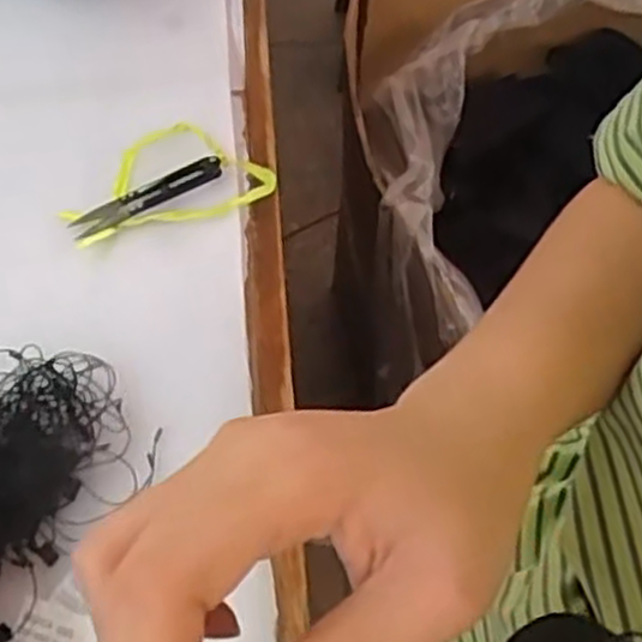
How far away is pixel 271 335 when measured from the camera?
0.51 m

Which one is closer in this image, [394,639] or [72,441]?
[394,639]

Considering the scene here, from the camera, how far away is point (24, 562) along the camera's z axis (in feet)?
1.38

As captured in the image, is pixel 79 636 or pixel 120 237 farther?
pixel 120 237

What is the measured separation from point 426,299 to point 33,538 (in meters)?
0.43

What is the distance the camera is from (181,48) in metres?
0.64

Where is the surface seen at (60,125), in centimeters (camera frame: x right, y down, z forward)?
(-18.5, -13.9, 60.1)

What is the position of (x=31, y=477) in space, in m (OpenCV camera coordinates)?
(-0.141, 0.075, 0.426)

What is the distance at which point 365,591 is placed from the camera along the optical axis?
0.21m

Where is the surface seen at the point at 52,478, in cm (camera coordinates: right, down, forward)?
(-13.2, 7.7, 43.1)

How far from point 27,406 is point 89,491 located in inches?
2.22

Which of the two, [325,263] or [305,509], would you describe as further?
[325,263]

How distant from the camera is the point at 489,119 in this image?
1175mm

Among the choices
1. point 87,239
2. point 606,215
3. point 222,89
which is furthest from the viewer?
point 222,89

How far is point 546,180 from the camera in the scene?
3.981 feet

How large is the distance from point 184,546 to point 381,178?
0.68 meters

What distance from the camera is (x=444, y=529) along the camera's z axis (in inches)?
8.20

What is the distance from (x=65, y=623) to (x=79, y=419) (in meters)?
0.09

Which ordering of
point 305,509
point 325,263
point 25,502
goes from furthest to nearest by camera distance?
point 325,263, point 25,502, point 305,509

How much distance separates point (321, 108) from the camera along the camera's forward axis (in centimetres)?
168.9

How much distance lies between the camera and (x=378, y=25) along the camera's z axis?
105.7 cm

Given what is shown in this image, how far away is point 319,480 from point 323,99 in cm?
157.7
